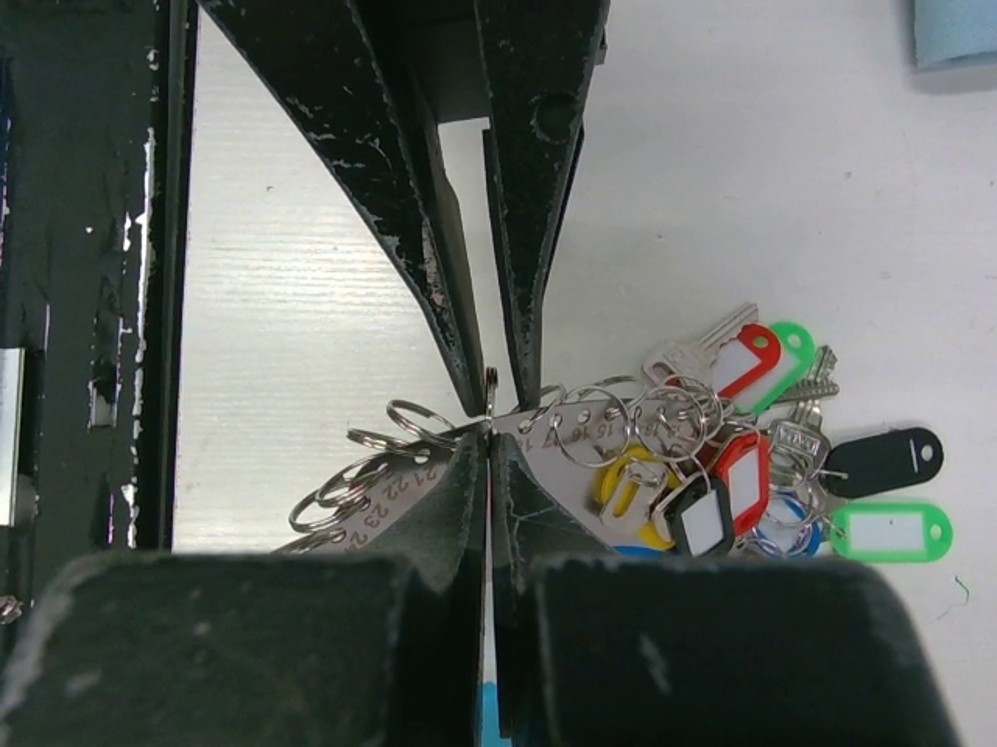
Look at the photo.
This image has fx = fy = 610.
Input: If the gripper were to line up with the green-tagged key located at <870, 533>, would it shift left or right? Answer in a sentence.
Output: From the hand's current position, the green-tagged key located at <870, 533> is to the right.
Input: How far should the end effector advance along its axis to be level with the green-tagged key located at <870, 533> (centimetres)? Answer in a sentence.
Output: To be level with the green-tagged key located at <870, 533>, the gripper must still advance 1.7 centimetres.
